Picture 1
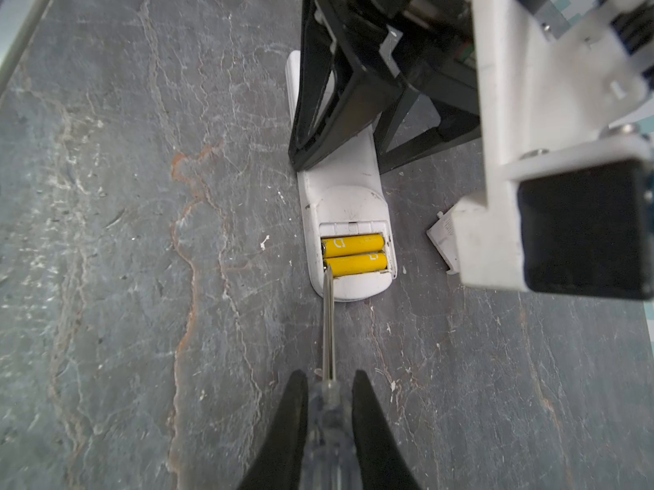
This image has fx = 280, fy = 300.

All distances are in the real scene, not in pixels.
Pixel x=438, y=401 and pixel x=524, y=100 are 18.5 centimetres apart.
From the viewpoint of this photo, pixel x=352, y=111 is 10.6 centimetres away.
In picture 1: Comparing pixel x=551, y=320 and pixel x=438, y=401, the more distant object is pixel x=551, y=320.
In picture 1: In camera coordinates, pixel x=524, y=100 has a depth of 7.9 centimetres.
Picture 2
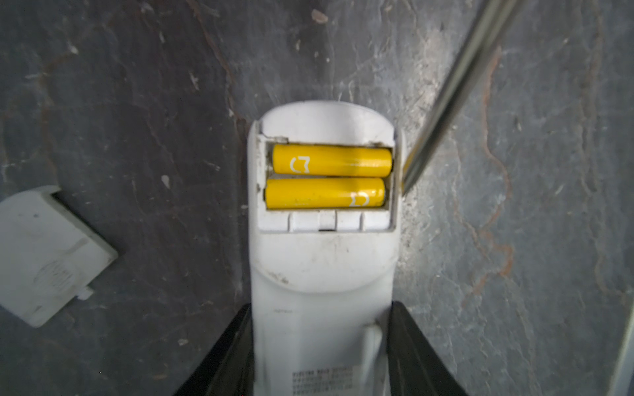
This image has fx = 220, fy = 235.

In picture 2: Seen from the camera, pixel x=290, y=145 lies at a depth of 7.6 centimetres.
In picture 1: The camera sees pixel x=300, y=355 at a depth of 15.4 centimetres.
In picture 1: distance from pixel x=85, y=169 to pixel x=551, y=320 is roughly 39.0 centimetres
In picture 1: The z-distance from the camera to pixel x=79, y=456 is 10.8 centimetres.
